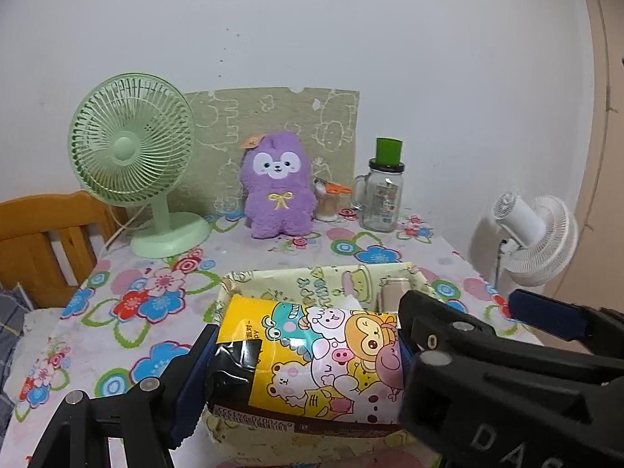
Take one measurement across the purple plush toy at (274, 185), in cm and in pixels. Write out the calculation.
Actual size ≈ 11.8 cm
Edges: (247, 189), (309, 181)
Apparent size = √((309 − 247)² + (189 − 181)²) = 63 px
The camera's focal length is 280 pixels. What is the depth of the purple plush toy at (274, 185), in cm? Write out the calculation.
Depth = focal length × actual size ÷ apparent size = 280 × 11.8 ÷ 63 = 52.4 cm
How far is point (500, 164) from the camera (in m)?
0.668
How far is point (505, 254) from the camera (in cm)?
64.2
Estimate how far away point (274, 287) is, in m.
0.262
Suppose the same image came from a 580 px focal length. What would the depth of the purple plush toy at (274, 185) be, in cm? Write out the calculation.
Depth = focal length × actual size ÷ apparent size = 580 × 11.8 ÷ 63 = 108.6 cm
